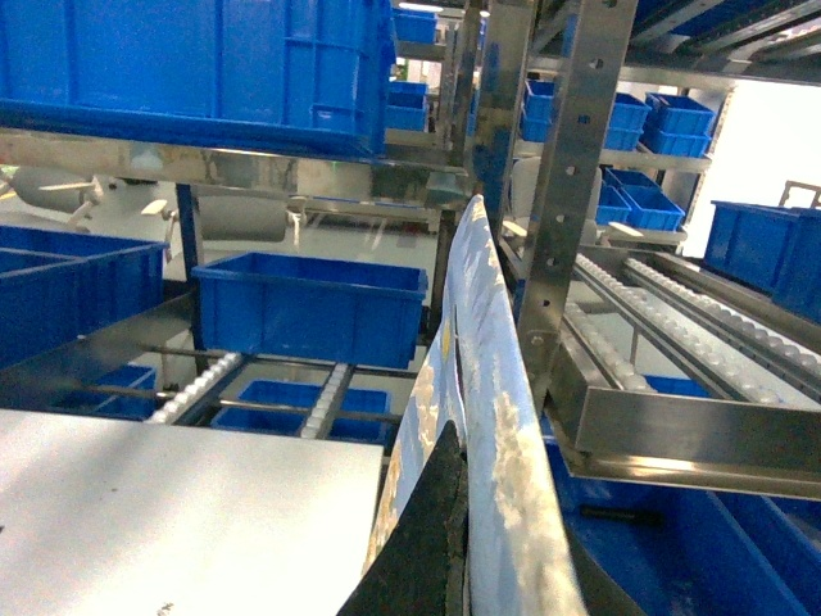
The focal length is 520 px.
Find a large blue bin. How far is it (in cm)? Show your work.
Pixel: (280, 304)
Edge pixels: (201, 297), (420, 319)
Apparent size = √((420 − 201)² + (319 − 297)²) = 220 px
Actual size ≈ 44.0 cm
Distance from the camera = focal length × actual size / apparent size = 520 × 44.0 / 220 = 104.0 cm
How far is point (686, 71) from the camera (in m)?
1.106
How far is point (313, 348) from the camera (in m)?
1.049
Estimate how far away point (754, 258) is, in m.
1.144
